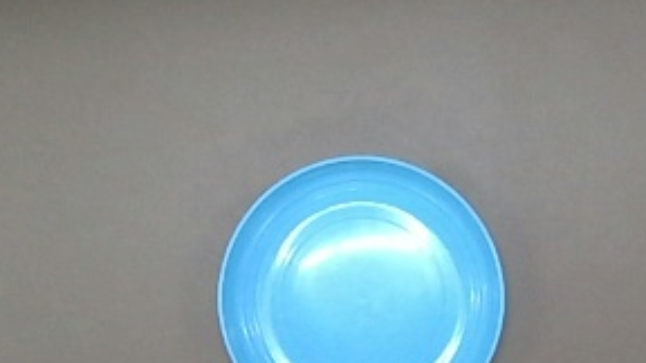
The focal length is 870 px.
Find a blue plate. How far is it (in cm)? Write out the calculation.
Position in the image: (362, 274)
Opposite edges: (218, 299), (503, 299)
Span in the image = 503 - 218 = 285 px
Physical span ≈ 19.7 cm
Distance = focal length · physical span / span in the image = 870 · 19.7 / 285 = 60.1 cm
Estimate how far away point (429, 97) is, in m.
0.621
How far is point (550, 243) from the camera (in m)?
0.621
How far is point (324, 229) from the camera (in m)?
0.613
